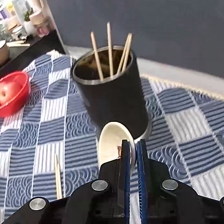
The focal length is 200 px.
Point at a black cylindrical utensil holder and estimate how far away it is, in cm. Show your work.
Pixel: (115, 95)
Edge pixels: (83, 101), (141, 88)
Apparent size = sqrt((141 - 83)**2 + (101 - 88)**2) = 59 px
Real size ~ 9.4 cm
Distance = focal length * real size / apparent size = 200 * 9.4 / 59 = 31.9 cm
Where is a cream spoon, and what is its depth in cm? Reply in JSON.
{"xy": [112, 144], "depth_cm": 14.2}
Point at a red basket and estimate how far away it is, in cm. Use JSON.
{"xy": [13, 105], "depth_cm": 48.2}
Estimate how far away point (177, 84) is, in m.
0.47
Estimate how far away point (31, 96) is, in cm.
55.9
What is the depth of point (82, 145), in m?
0.40
